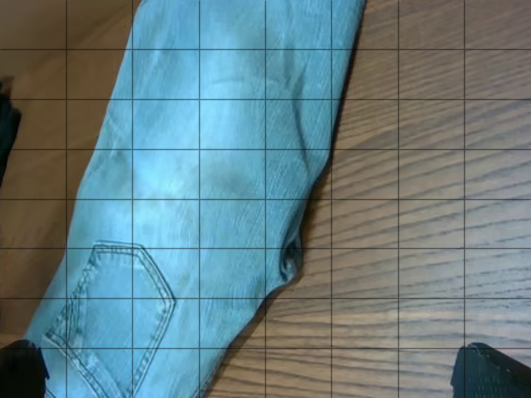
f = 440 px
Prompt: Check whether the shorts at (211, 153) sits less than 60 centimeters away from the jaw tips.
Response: Yep

